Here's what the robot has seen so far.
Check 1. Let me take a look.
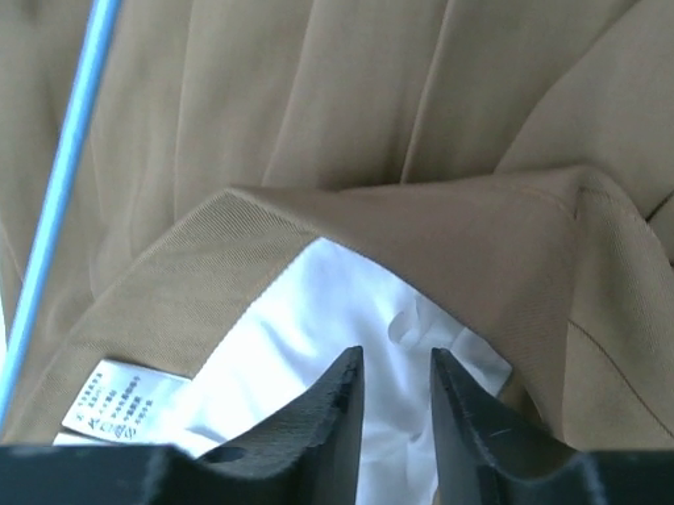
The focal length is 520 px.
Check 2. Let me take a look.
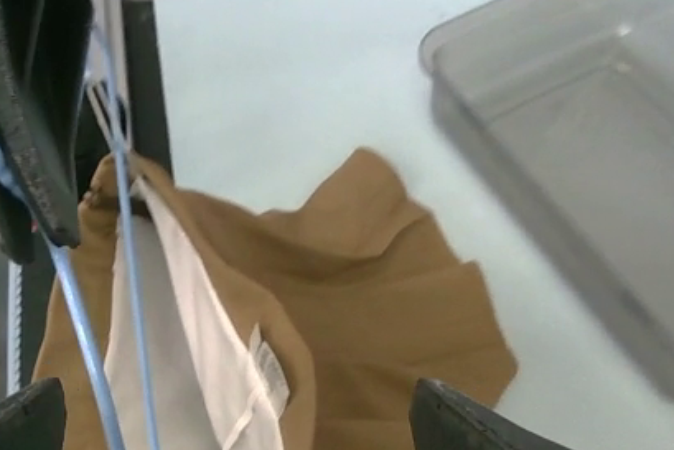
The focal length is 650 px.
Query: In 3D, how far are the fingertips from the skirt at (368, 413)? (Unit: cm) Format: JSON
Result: {"result_cm": 39.2}
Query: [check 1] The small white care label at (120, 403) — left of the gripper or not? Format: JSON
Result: {"result": true}
